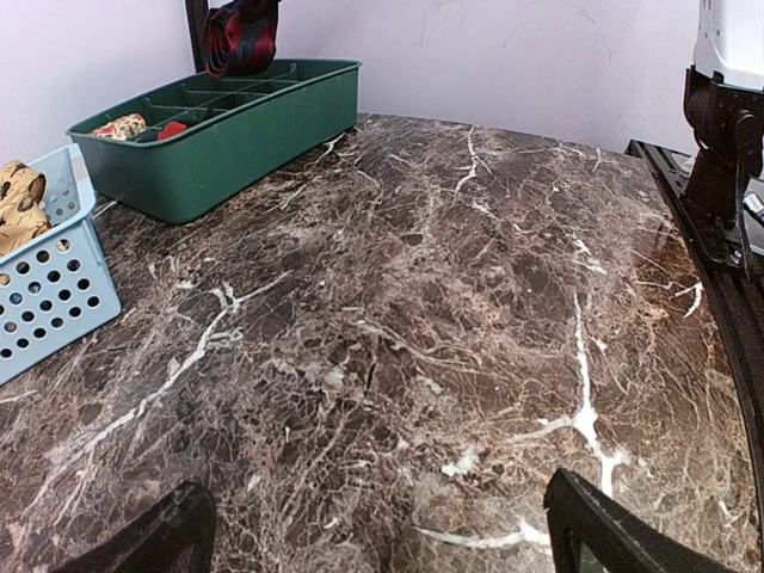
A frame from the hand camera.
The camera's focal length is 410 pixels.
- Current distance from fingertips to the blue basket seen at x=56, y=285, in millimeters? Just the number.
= 231
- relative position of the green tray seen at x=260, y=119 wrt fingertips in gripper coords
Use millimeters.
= left by 107, up by 88, forward by 318
